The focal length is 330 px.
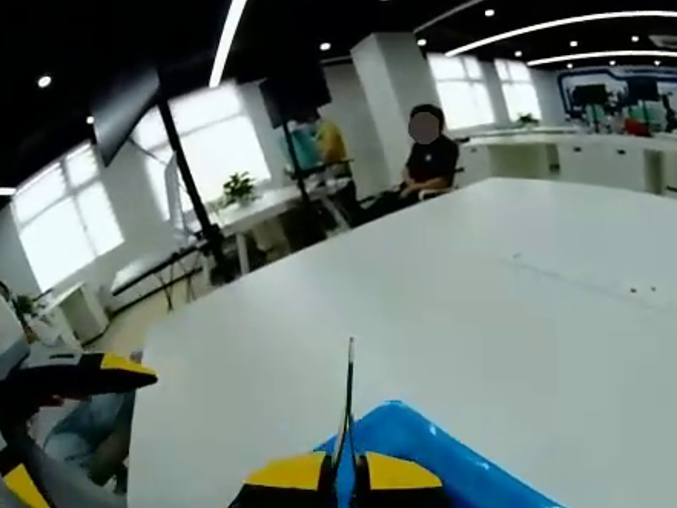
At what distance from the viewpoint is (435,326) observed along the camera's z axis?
35.0 centimetres

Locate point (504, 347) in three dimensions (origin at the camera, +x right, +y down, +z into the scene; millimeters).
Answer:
(163, 88, 279)

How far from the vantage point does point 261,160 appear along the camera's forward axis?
403.8 centimetres

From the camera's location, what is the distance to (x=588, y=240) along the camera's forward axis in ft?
1.39

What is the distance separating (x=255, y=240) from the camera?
9.544ft

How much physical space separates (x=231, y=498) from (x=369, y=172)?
447.4cm

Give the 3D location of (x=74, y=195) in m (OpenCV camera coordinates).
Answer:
(-3.298, -0.867, 3.044)

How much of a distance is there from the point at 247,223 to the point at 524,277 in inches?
69.06

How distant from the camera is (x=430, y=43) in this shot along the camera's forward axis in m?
4.14

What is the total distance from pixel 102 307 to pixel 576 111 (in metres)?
7.28

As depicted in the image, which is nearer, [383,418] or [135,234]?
[383,418]

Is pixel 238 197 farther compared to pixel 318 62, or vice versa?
pixel 238 197

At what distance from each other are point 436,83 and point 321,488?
5337 millimetres

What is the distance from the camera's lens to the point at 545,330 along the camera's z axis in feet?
0.91

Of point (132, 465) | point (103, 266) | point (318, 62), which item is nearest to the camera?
point (132, 465)

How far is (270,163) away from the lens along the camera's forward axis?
409.8 cm

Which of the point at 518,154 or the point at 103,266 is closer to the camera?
the point at 518,154

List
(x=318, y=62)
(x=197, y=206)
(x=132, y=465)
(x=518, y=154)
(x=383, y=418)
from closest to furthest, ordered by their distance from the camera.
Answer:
(x=383, y=418) → (x=132, y=465) → (x=197, y=206) → (x=318, y=62) → (x=518, y=154)

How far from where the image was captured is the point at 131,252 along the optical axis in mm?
3474

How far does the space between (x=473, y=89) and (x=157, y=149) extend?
488.0cm

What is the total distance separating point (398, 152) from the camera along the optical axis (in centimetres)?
370.6

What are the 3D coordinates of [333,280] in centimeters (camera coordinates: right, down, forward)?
(-0.8, 4.5, 56.3)

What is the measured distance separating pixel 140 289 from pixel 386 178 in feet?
12.00
